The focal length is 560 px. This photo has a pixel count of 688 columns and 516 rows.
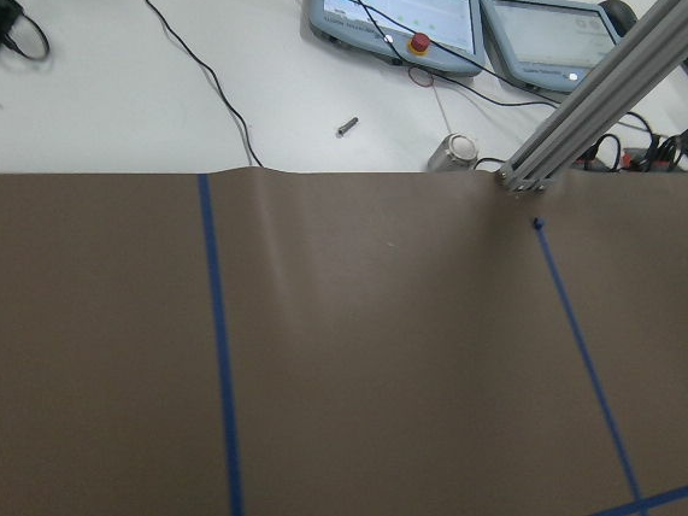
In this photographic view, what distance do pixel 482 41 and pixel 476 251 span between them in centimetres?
44.2

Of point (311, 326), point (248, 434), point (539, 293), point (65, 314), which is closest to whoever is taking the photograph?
point (65, 314)

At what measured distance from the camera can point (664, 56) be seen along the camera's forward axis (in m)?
0.477

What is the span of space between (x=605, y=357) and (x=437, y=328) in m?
0.244

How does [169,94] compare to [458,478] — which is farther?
[169,94]

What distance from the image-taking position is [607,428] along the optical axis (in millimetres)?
645

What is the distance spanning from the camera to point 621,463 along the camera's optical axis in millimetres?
638

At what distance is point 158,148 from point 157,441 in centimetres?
31.8

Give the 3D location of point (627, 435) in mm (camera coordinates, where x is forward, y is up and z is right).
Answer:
(638, -203, 324)

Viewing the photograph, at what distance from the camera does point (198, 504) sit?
42.2 centimetres

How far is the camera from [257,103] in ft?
2.303

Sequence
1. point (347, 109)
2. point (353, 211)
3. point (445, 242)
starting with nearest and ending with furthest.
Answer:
point (353, 211) < point (445, 242) < point (347, 109)

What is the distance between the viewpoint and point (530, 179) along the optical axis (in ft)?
2.139

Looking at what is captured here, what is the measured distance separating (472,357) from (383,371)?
0.112 metres

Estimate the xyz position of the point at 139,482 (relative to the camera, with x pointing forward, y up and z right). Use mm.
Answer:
(409, -166, -151)

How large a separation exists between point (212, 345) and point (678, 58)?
1.526 ft

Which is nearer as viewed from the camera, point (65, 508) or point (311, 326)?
point (65, 508)

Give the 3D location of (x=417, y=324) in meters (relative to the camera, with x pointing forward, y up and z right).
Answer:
(0.573, -0.069, 0.075)

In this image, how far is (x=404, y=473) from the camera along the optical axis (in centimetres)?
50.8

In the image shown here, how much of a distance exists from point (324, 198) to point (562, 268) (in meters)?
0.325

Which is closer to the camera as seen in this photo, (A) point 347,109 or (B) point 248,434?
(B) point 248,434

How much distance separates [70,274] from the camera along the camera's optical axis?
440 mm

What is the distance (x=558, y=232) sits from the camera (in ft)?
2.368
